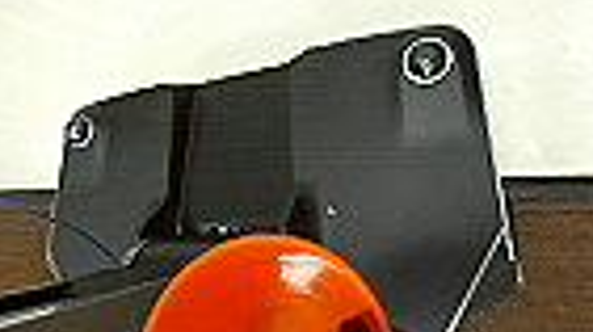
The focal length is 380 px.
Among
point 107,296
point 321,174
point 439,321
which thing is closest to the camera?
point 107,296

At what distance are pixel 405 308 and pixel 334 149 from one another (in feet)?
0.632

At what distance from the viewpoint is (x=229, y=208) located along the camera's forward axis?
1.746 ft

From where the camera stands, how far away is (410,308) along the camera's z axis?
377 mm

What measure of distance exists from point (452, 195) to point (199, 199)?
34.5cm

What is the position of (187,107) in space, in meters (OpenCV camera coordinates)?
(-0.169, -0.091, 0.595)

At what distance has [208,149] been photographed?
577mm

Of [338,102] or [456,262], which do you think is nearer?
[456,262]

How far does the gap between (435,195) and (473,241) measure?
59mm

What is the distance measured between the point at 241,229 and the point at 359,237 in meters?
0.171

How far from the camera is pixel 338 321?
0.131 m

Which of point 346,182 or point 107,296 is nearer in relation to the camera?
point 107,296

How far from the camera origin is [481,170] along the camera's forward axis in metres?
0.386

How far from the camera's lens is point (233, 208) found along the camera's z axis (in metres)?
0.529

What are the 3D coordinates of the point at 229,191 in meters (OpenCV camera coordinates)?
(-0.094, 0.036, 0.539)

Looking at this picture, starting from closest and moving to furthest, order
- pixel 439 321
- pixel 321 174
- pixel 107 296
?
pixel 107 296
pixel 439 321
pixel 321 174

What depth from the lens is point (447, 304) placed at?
0.365 meters

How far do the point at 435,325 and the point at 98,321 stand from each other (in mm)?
293

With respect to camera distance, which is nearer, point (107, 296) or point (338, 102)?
point (107, 296)

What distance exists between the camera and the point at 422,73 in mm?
426

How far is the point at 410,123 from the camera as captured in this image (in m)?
0.426

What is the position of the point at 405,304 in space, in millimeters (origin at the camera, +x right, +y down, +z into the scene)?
(111, 141, 380)

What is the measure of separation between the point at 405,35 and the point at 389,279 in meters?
0.279
